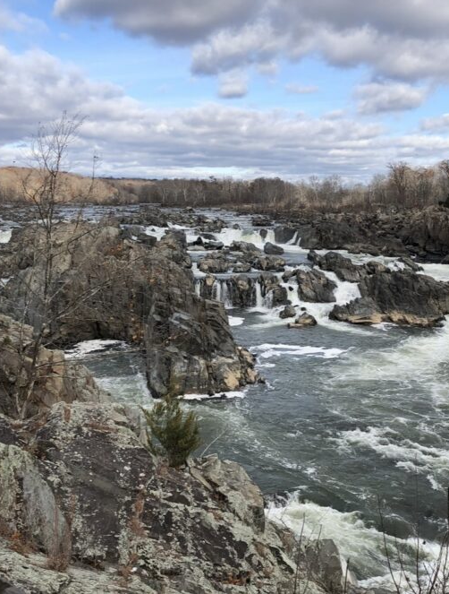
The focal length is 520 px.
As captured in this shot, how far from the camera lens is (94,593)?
14.8 feet

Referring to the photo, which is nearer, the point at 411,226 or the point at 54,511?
the point at 54,511

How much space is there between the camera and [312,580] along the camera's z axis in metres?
6.31

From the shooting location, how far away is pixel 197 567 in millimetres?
6251

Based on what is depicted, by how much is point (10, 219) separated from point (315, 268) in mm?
40755

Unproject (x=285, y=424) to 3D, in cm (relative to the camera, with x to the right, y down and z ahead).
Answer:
(198, 407, 1660)

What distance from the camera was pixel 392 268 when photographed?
1576 inches

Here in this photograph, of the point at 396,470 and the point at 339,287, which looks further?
the point at 339,287

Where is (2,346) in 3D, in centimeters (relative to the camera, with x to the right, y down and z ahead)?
(-566, 125, 1358)

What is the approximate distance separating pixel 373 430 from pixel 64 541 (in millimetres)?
12281

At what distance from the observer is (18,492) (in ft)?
19.4

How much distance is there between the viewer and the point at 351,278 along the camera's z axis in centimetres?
3531

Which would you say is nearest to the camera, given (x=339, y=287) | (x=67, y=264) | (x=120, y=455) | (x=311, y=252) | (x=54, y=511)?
(x=54, y=511)

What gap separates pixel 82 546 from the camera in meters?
5.93

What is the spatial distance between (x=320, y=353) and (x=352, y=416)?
7027mm

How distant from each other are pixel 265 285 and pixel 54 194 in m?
23.8

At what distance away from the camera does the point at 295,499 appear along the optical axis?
481 inches

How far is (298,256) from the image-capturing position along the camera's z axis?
4698cm

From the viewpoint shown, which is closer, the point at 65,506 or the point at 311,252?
the point at 65,506

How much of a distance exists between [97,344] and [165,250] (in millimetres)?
10622

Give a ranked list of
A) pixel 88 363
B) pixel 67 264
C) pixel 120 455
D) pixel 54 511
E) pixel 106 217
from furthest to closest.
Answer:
pixel 67 264 > pixel 88 363 > pixel 106 217 > pixel 120 455 > pixel 54 511

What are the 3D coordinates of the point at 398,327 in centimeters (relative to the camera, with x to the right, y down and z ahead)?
(973, 170, 2857)

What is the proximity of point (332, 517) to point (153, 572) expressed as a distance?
6.72 m
